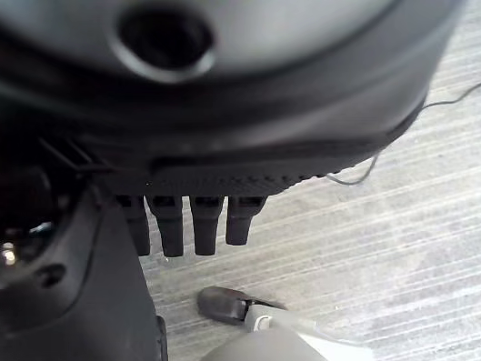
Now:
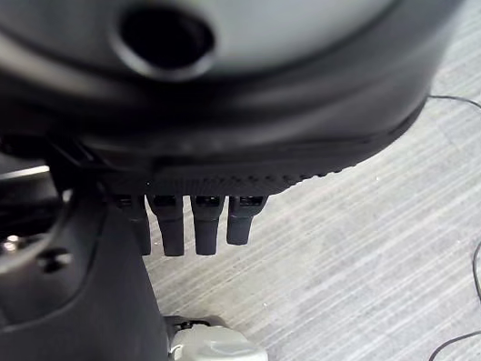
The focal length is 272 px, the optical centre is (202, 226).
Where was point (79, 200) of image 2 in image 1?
on the gripper
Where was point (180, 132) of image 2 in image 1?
on the gripper
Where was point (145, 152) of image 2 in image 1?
on the gripper
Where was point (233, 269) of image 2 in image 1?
[310, 262]
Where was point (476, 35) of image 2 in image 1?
out of view
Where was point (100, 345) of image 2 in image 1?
on the gripper
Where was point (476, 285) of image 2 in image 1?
out of view
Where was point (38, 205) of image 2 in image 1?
moved
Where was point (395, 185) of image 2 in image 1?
out of view
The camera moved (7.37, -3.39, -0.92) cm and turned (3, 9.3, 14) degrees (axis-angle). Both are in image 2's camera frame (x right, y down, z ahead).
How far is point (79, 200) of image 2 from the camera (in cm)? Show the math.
Same point in image 1: it moves with the camera, so can't triangulate
Depth by eye ≈ 5.8 cm
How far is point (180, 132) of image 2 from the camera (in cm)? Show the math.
Same point in image 1: it moves with the camera, so can't triangulate
Depth by eye ≈ 5.6 cm
